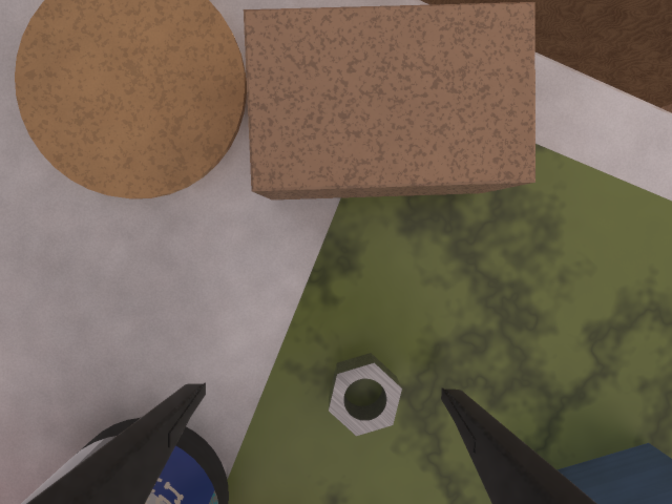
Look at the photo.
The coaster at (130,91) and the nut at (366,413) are 16 centimetres apart.
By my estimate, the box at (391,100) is 13 centimetres from the camera.
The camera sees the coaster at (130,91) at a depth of 17 centimetres.
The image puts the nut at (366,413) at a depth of 18 centimetres.
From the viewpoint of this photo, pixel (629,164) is 18 centimetres away.
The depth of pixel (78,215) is 18 centimetres.
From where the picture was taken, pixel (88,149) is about 17 centimetres away.
